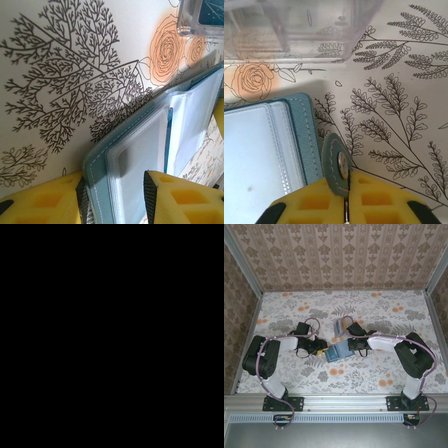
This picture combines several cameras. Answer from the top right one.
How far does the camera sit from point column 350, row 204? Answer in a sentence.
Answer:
The depth is 61 mm.
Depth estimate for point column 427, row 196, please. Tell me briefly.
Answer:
About 92 mm.
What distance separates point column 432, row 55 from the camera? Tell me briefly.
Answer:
Looks like 89 mm.
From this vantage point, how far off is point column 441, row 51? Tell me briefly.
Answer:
Somewhere near 88 mm.
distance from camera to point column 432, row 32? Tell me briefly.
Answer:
89 mm.
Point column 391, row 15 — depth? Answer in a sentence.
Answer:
I'd say 93 mm.
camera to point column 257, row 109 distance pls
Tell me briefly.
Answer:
Close to 99 mm.
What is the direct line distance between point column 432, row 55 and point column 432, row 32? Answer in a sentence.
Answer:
The distance is about 12 mm.
